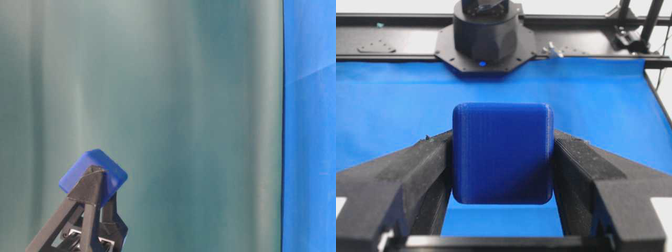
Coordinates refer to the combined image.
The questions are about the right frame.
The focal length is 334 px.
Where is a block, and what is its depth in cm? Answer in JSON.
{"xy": [502, 152], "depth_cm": 11.3}
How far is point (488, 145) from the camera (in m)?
0.11
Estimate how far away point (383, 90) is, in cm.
58.8
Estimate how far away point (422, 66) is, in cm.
62.9
